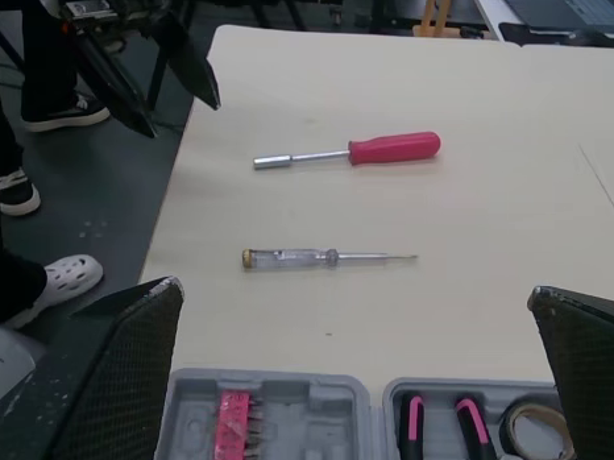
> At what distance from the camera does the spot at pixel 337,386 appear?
293 mm
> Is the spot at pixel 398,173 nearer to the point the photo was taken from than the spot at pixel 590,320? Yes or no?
No
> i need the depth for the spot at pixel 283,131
512 mm
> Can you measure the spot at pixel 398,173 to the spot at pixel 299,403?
246 mm
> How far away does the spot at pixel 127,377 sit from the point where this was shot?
73 mm
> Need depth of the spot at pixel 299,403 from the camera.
293 mm
